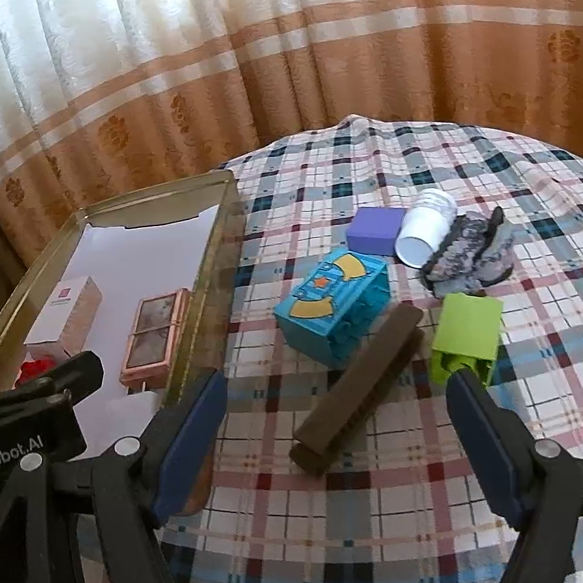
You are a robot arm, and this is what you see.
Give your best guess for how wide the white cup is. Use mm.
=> 32 millimetres
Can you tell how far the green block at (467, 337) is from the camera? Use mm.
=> 163 millimetres
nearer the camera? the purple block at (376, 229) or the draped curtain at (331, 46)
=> the purple block
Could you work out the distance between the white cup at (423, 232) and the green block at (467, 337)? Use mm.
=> 87 millimetres
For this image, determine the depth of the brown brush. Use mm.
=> 162 millimetres
